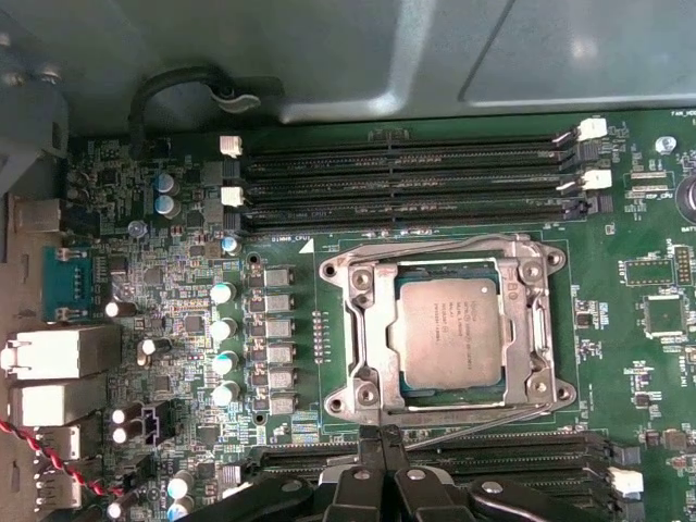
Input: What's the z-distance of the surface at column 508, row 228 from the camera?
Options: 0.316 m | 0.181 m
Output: 0.181 m
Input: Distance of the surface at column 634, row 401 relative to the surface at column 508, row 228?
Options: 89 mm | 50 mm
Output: 89 mm
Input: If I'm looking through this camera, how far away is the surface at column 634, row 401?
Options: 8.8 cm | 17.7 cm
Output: 17.7 cm
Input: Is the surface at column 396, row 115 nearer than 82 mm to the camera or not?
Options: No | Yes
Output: No
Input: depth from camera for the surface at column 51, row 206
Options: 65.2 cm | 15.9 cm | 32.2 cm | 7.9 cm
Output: 15.9 cm
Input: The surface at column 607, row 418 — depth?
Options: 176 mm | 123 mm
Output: 176 mm
